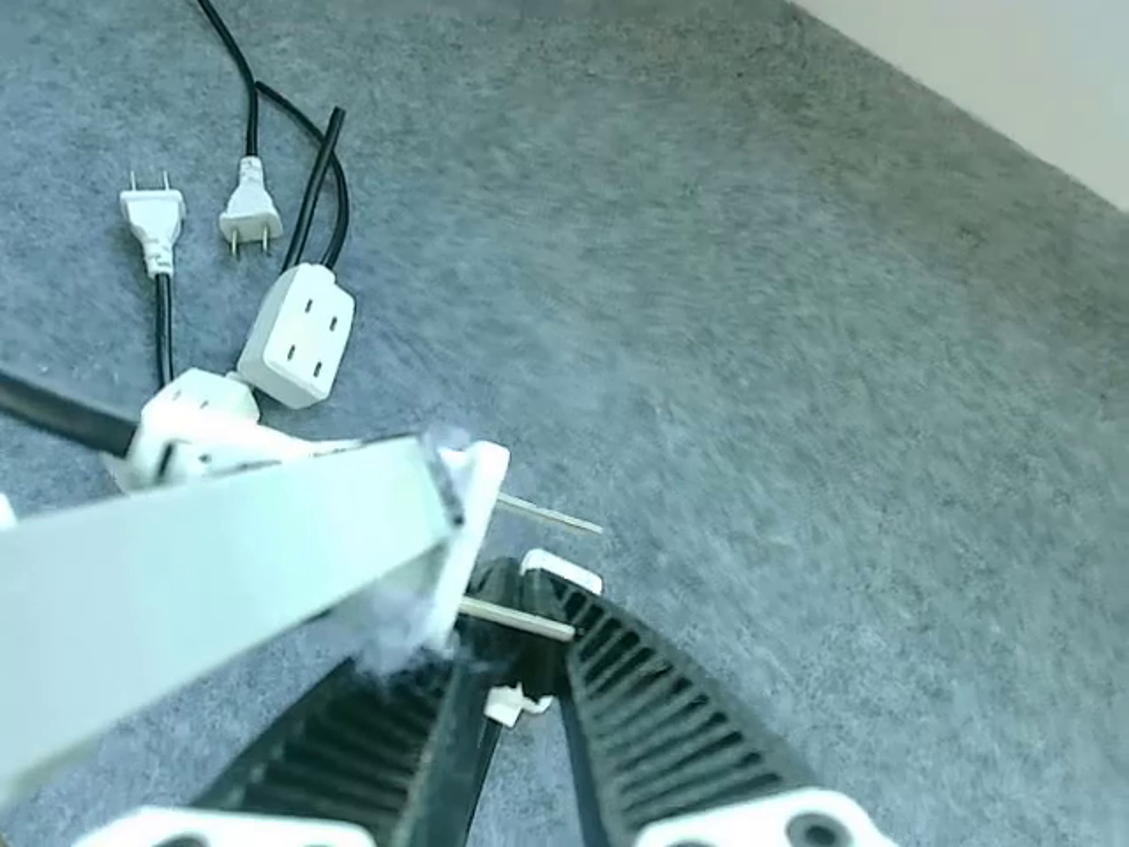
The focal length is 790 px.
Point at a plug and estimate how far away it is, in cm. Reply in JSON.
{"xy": [291, 353], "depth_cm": 29.7}
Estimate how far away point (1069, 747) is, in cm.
28.9
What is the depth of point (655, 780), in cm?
8.5
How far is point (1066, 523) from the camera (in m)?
0.327
